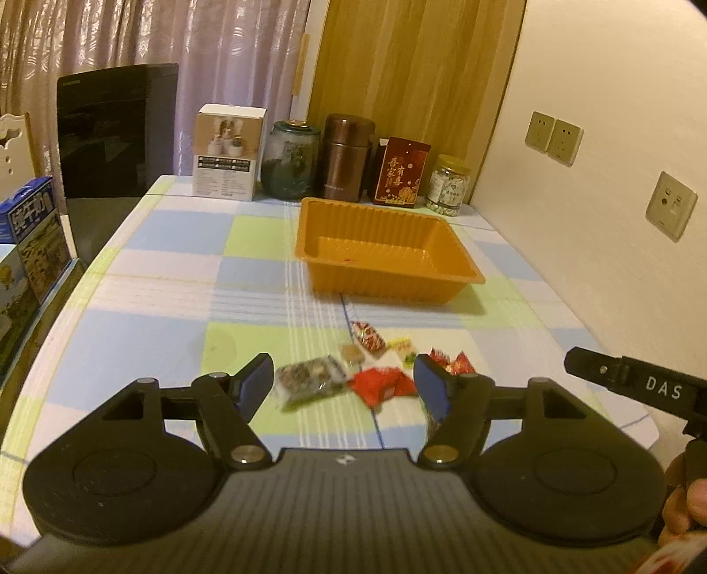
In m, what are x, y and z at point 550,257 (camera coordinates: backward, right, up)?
(-0.619, 0.446, 0.046)

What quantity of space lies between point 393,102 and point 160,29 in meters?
1.261

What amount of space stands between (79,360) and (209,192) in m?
0.453

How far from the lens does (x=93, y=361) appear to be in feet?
0.899

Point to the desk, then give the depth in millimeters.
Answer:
(155, 287), 394 millimeters

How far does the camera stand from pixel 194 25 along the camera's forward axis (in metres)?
1.050

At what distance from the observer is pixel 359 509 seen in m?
0.046

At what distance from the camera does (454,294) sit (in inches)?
18.64

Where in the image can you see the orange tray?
(460,272)

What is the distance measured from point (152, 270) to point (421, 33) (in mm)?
753

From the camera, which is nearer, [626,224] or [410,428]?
[410,428]

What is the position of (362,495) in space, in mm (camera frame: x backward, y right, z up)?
(-49, 3, -38)

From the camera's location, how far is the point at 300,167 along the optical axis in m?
0.662

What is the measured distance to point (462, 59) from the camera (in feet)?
2.158

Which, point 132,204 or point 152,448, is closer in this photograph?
point 152,448

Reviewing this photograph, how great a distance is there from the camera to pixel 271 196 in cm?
69.6

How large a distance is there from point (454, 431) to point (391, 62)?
0.796m

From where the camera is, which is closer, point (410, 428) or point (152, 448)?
point (152, 448)

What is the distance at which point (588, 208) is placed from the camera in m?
0.511
